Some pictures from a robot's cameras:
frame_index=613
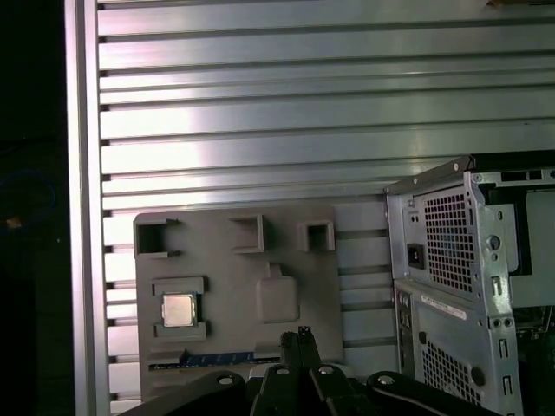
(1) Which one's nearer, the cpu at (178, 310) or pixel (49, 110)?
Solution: the cpu at (178, 310)
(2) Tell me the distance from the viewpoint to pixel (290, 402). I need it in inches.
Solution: 3.4 inches
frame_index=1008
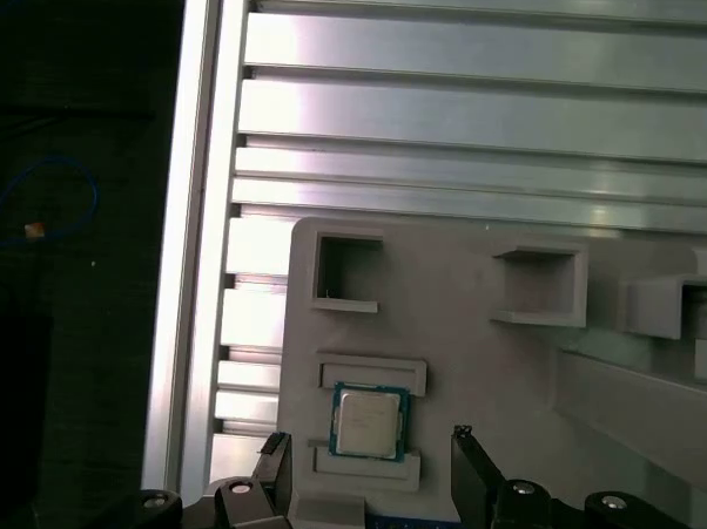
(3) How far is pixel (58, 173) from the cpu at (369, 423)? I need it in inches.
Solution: 47.3 inches
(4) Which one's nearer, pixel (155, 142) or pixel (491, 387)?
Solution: pixel (491, 387)
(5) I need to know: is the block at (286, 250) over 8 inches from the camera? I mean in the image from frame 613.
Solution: yep
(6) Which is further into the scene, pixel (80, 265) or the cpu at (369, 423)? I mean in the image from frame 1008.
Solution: pixel (80, 265)
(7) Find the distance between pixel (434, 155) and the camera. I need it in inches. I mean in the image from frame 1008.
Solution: 10.3 inches
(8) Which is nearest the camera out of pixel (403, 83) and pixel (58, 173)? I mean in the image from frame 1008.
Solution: pixel (403, 83)
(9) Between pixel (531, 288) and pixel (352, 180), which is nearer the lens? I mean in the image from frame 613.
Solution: pixel (531, 288)
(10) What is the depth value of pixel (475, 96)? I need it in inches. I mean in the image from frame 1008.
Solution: 10.3 inches
